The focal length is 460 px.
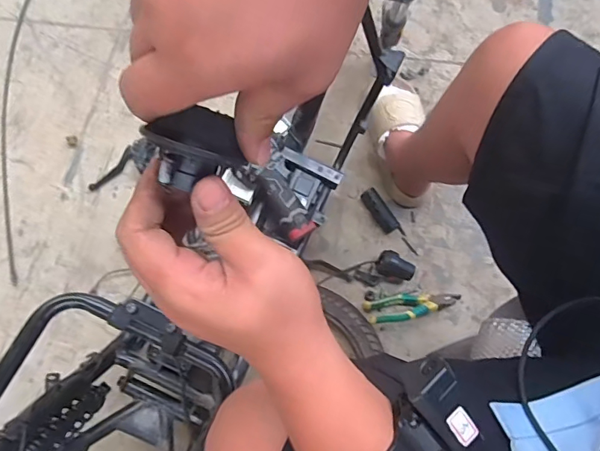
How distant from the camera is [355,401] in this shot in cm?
27.6

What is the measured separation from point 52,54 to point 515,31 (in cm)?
96.5

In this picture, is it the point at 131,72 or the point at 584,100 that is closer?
the point at 131,72

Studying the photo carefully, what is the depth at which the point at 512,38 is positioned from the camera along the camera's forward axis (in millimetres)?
485

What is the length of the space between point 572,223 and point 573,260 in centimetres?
3.5

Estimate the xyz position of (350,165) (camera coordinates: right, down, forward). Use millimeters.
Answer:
(110, -129, 992)

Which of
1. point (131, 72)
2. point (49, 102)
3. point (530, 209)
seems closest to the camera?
point (131, 72)

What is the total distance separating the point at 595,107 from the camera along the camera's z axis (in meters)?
0.41

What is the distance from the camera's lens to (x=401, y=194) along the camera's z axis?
95.8 centimetres

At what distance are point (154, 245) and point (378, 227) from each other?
758mm

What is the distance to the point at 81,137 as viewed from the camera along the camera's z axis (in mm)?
984

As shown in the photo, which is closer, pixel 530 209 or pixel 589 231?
pixel 589 231

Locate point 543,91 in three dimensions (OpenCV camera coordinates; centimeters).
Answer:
(22.6, -12.5, 42.8)

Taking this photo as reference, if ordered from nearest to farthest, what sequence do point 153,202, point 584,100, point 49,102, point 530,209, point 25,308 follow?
point 153,202, point 584,100, point 530,209, point 25,308, point 49,102

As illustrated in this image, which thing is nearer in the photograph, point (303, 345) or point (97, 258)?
point (303, 345)

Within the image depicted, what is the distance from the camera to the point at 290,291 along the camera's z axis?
24.8 centimetres

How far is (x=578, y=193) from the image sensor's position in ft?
1.38

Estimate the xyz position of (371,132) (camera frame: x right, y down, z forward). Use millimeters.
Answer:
(150, -194, 958)

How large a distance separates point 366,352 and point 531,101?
1.759 ft

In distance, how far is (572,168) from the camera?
42.4 cm

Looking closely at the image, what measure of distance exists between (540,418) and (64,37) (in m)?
1.14

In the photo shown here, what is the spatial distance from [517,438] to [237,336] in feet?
0.87

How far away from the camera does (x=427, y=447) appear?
28.0cm
